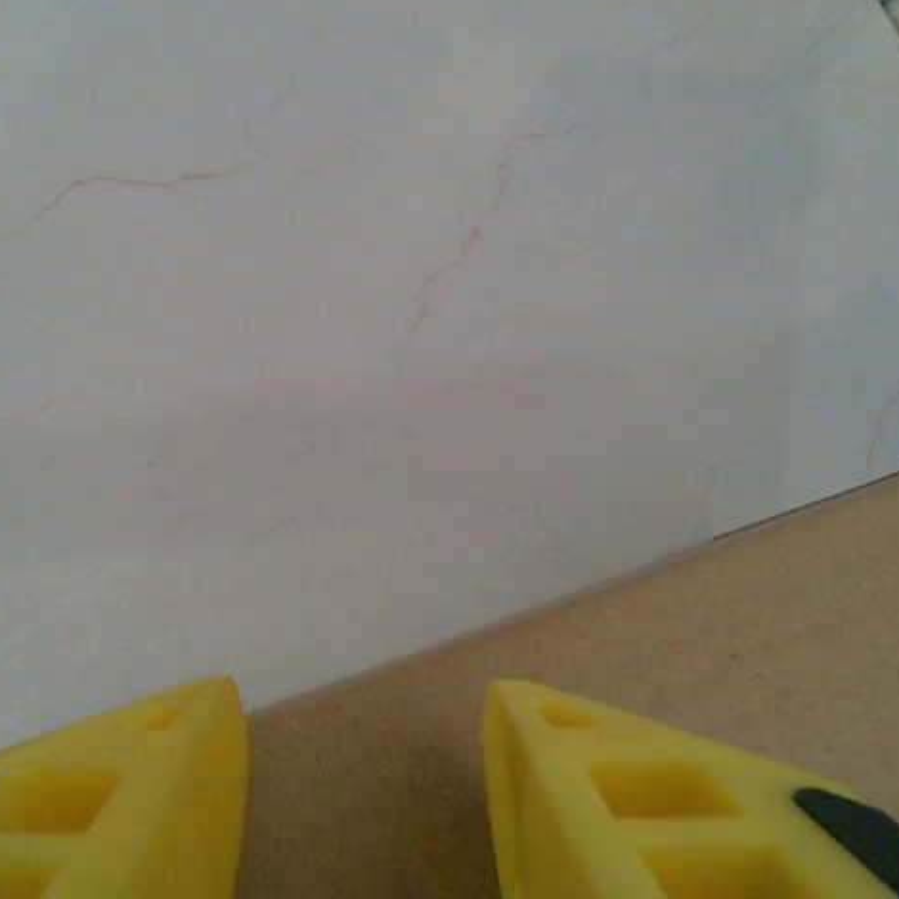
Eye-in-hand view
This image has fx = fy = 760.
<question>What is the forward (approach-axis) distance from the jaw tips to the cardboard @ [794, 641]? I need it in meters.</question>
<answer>0.039</answer>
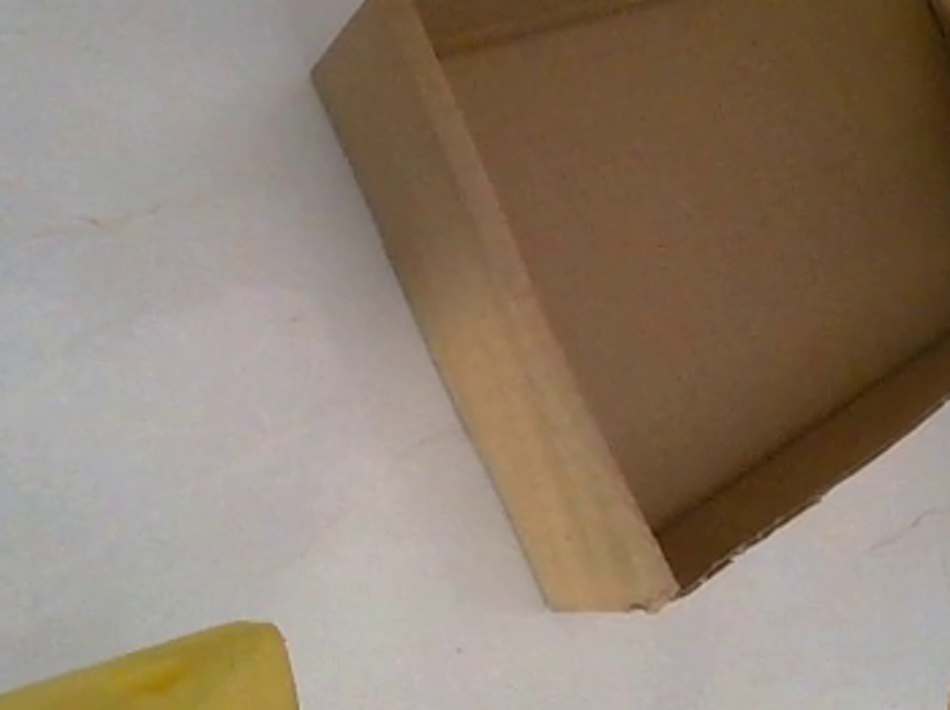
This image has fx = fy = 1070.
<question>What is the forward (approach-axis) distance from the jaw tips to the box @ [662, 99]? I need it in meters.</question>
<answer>0.275</answer>
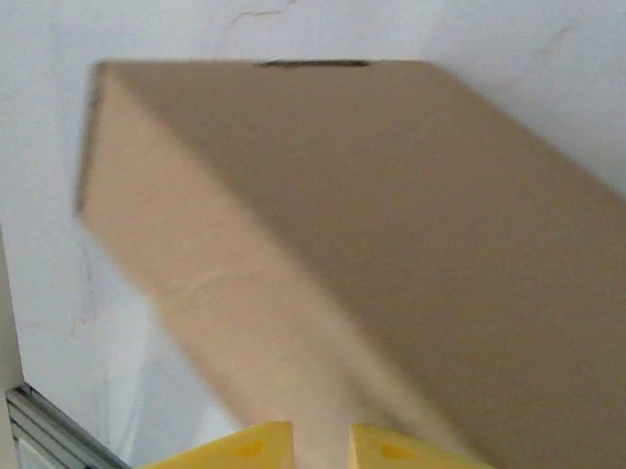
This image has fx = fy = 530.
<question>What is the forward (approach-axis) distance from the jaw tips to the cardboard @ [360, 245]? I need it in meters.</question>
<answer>0.030</answer>
